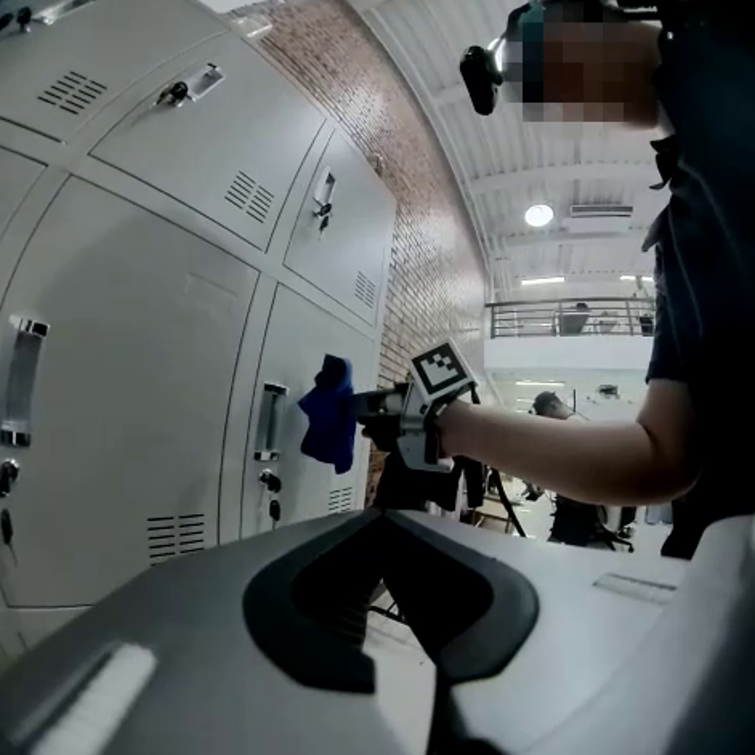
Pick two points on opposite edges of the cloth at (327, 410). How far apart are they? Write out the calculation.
Actual span ≈ 15.3 cm
Endpoints: (327, 355), (327, 464)
Apparent span = 464 − 355 = 109 px
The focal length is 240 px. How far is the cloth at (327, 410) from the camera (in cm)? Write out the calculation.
Depth = focal length × actual span / apparent span = 240 × 15.3 / 109 = 33.7 cm
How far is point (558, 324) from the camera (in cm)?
391.8
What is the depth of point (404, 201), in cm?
173.1
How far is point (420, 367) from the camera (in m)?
0.289
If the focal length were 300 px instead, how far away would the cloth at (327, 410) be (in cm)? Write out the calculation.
Depth = focal length × actual span / apparent span = 300 × 15.3 / 109 = 42.1 cm
